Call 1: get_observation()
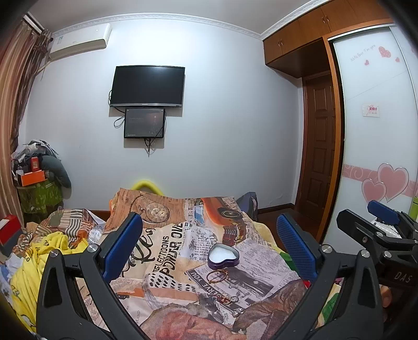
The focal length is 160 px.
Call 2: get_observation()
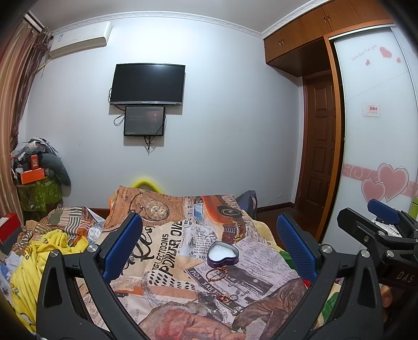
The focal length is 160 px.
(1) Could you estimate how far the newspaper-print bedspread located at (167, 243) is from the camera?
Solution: 0.50 meters
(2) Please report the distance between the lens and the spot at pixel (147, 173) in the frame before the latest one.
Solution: 1.54 meters
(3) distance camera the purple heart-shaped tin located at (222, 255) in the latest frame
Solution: 0.46 meters
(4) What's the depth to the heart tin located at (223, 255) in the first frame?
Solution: 0.47 meters
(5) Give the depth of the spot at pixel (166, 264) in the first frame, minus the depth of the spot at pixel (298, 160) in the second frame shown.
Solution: -1.75 meters
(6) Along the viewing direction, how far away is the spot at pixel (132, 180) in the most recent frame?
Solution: 1.50 meters
